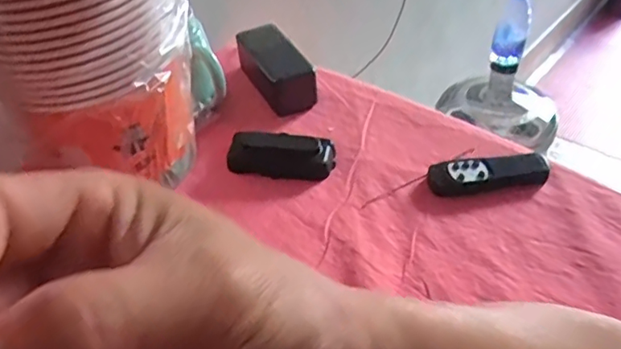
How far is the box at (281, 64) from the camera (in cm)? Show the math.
Opposite edges: (246, 30), (307, 110)
True size parallel to the image plane ≈ 11.9 cm
Size in pixels = sqrt((307 - 246)^2 + (110 - 30)^2) = 101 px
Focal length ≈ 580 px
Depth = focal length * true size / size in pixels = 580 * 11.9 / 101 = 68.3 cm
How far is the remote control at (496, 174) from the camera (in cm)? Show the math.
Opposite edges: (427, 182), (549, 166)
True size parallel to the image plane ≈ 11.8 cm
Size in pixels = sqrt((549 - 427)^2 + (182 - 166)^2) = 123 px
Depth = focal length * true size / size in pixels = 580 * 11.8 / 123 = 55.6 cm
